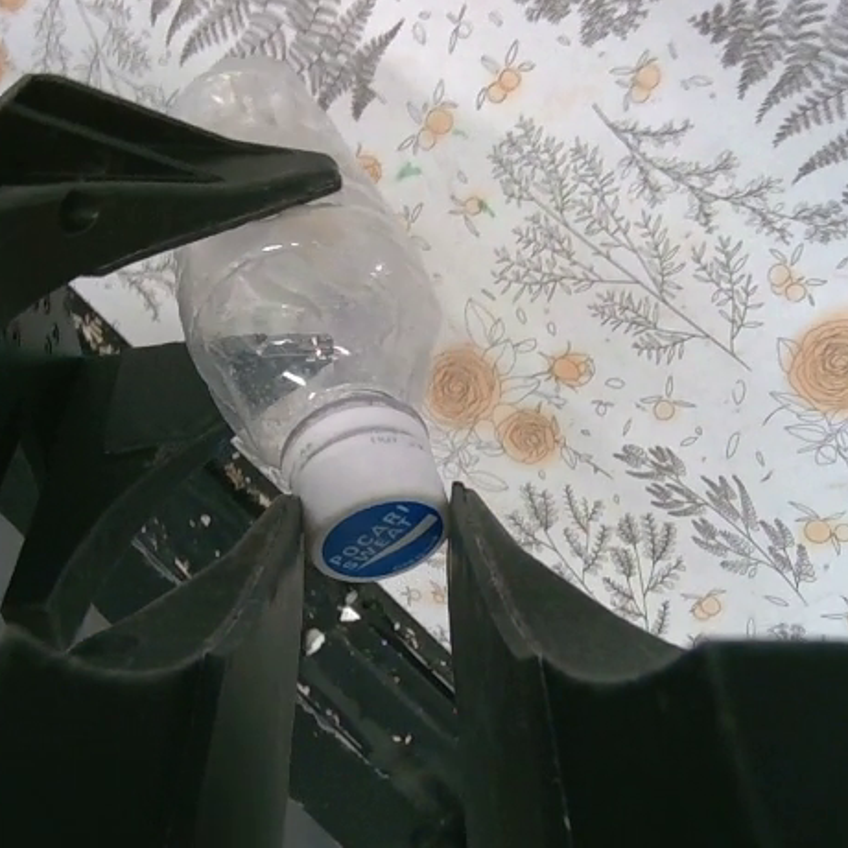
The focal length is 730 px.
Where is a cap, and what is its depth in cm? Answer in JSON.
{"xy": [358, 465], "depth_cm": 13.6}
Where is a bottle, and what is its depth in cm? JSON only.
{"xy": [308, 305], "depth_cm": 16.3}
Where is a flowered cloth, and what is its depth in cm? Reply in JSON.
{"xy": [677, 183], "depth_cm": 32.3}
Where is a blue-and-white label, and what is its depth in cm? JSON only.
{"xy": [382, 539], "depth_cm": 13.9}
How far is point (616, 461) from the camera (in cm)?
34.9
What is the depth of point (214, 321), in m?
0.17
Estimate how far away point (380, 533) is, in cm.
13.8
